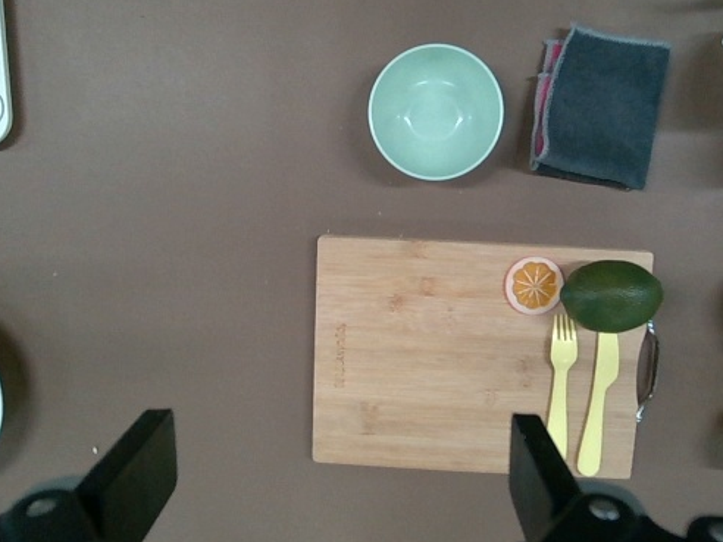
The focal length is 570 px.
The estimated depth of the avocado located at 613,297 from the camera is 499 millimeters.
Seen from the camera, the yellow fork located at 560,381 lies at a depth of 567 millimeters.
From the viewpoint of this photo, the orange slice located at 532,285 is 556 millimeters away.
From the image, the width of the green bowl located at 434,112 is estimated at 123 millimeters.
